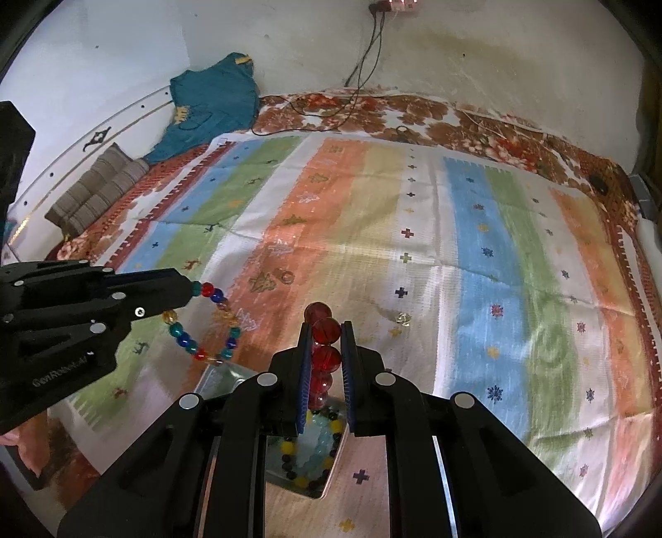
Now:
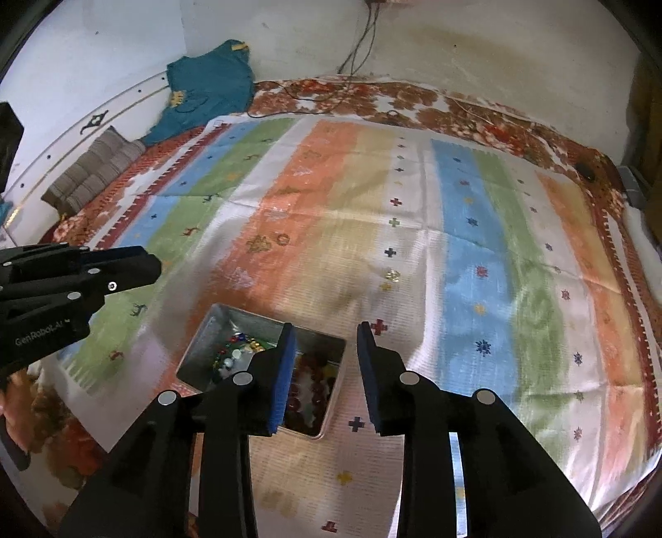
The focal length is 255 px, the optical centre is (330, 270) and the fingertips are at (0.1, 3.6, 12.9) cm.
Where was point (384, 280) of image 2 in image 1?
[394, 325]
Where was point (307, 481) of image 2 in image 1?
[310, 526]
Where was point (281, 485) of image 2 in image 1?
[284, 529]
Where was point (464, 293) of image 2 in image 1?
[477, 336]
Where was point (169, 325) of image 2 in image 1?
[171, 368]
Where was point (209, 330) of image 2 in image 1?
[210, 384]
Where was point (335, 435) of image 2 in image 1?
[340, 486]
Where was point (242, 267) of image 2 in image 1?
[244, 309]
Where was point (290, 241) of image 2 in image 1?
[295, 279]
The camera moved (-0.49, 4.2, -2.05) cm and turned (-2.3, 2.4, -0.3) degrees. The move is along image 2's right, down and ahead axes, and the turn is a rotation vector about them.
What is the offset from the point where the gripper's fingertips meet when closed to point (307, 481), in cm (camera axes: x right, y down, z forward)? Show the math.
Match in image 1: (310, 526)
Lens distortion: too large to triangulate
Estimated depth ≈ 17.8 cm
Right of the camera ≈ -2.1 cm
Down from the camera ≈ 19.8 cm
From the fingertips = (right, down, depth) - fingertips = (-2.1, 19.8, 17.8) - (0.1, 3.6, 12.9) = (-2.2, 16.2, 4.9) cm
Would the fingertips close on that exact spot? no
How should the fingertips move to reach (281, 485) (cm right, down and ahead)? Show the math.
Match in image 1: (284, 529)
Lens distortion: too large to triangulate
Estimated depth ≈ 17.3 cm
Right of the camera ≈ -4.6 cm
Down from the camera ≈ 20.3 cm
From the fingertips = (right, down, depth) - fingertips = (-4.6, 20.3, 17.3) - (0.1, 3.6, 12.9) = (-4.7, 16.7, 4.4) cm
Would the fingertips close on that exact spot? no
